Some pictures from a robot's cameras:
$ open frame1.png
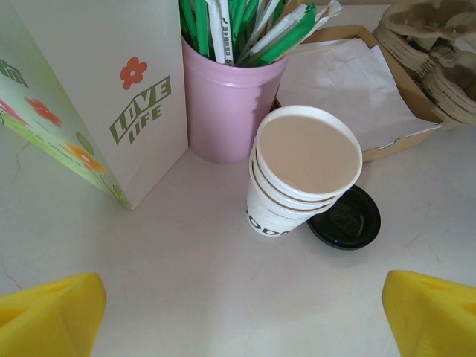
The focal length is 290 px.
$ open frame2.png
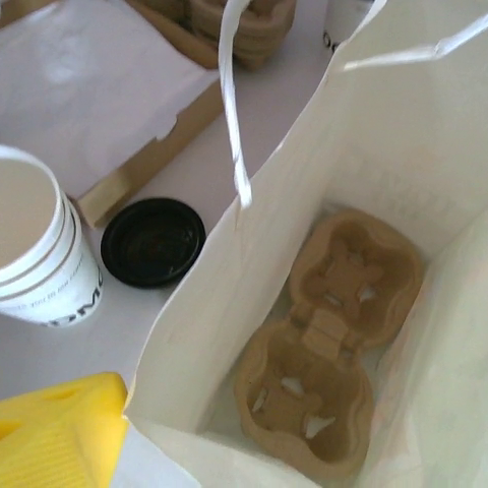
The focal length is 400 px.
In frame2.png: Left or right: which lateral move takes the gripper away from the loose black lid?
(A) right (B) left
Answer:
A
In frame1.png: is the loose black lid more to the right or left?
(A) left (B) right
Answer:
B
